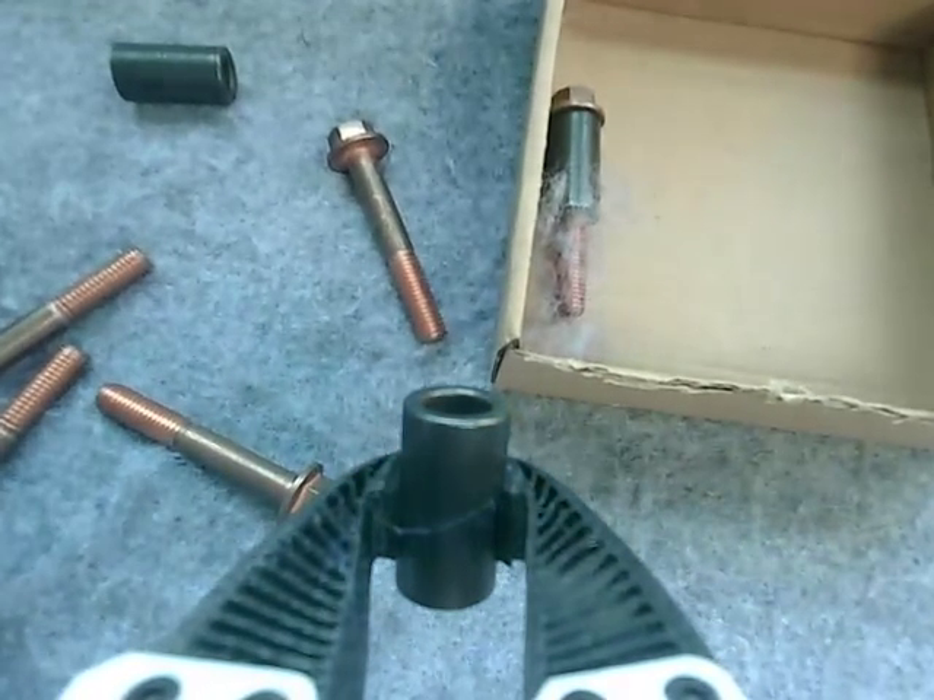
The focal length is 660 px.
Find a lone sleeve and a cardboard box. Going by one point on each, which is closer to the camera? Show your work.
Lone sleeve: pixel (171, 75), depth ≈ 21.1 cm
Cardboard box: pixel (658, 388), depth ≈ 16.4 cm
Compare the depths: 16.4 < 21.1
Closer to the camera: cardboard box
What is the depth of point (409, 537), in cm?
11.6
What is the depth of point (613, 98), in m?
0.234
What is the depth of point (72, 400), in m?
0.195
